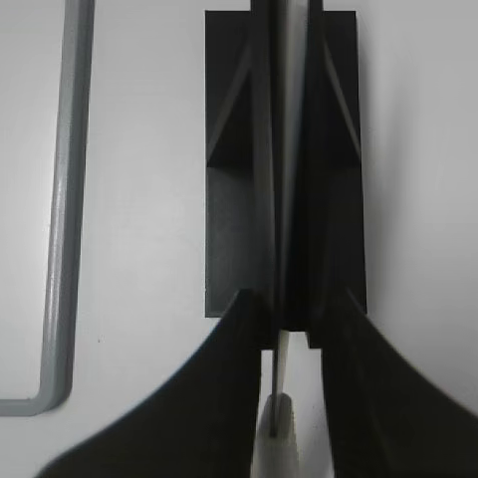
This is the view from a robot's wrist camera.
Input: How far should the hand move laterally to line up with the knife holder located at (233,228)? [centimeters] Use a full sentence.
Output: Lining my fingers up with the knife holder located at (233,228) takes a sideways move of 2.6 cm left.
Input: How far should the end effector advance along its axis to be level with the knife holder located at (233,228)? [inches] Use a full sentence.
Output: The knife holder located at (233,228) lies ahead of the gripper tips, along the gripper axis, by 4.1 in.
